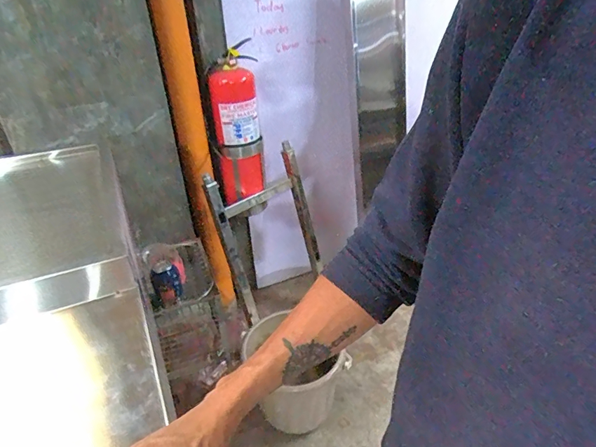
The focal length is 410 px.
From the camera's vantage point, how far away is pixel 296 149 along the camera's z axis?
63.45 inches

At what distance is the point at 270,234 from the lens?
1.816 m

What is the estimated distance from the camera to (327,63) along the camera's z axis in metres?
1.597

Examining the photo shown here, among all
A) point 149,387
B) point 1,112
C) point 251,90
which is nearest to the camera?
point 149,387

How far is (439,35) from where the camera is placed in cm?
167.8

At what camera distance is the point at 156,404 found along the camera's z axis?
1.455 ft

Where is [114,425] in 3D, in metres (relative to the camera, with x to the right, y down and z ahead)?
(-0.187, 0.207, 0.420)

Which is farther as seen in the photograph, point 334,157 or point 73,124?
point 334,157

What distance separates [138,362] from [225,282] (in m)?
1.200

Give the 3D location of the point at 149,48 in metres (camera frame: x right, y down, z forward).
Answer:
(-0.423, -0.497, 1.166)

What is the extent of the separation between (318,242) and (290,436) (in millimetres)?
780

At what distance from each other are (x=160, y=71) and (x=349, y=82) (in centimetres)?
77.4

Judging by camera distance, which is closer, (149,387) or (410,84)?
(149,387)

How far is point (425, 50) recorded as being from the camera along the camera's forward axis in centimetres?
166.9

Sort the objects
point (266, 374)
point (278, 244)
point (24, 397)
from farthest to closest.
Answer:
point (278, 244)
point (24, 397)
point (266, 374)

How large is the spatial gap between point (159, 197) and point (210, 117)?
0.321 metres

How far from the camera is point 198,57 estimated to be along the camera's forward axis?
1322 millimetres

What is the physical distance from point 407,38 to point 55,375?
1.601 metres

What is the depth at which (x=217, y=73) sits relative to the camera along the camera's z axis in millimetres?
1286

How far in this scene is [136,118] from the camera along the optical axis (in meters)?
1.255

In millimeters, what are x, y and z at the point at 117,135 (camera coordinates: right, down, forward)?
(-529, -258, 1204)

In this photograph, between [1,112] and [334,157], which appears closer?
[1,112]

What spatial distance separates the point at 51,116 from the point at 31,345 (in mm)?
596
